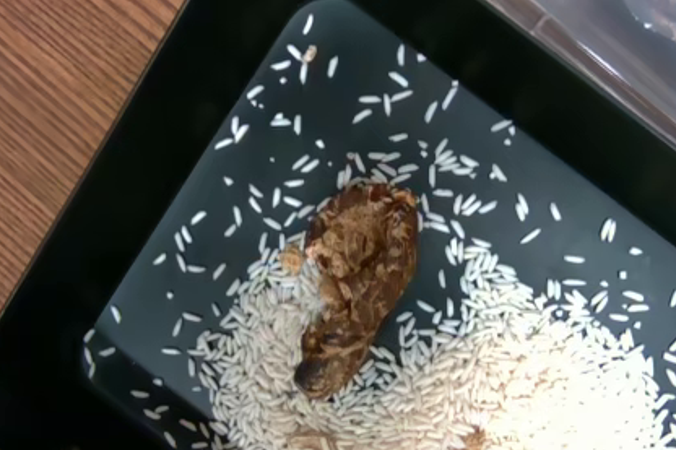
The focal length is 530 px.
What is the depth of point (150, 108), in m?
0.143
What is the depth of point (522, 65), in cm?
13.4
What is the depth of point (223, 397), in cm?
19.2
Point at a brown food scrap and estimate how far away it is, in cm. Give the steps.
Position in the image: (366, 223)
Opposite edges: (348, 381), (369, 184)
Size in pixels = √((369 - 348)² + (381 - 184)²) = 198 px
Physical size ≈ 5.9 cm
Distance = focal length · physical size / size in pixels = 530 · 5.9 / 198 = 15.8 cm
